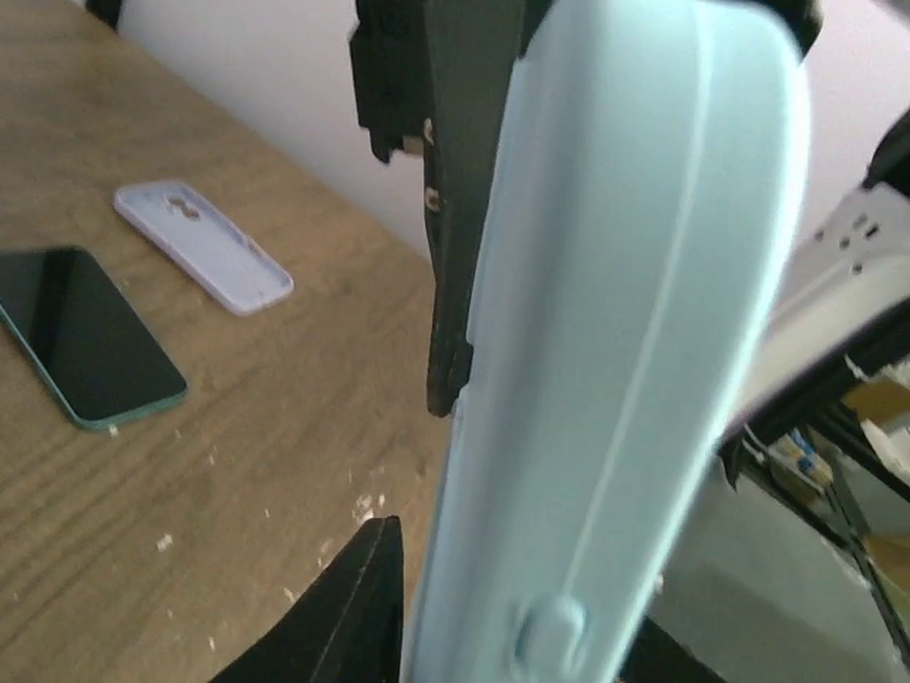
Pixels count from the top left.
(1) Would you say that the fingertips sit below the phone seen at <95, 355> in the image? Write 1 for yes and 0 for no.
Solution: 1
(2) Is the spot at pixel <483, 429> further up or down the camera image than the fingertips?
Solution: up
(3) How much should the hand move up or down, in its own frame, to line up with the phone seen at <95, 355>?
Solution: 8.1 cm down
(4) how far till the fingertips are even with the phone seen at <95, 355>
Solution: 24.4 cm
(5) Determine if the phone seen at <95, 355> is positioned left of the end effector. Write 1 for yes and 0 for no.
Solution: 1
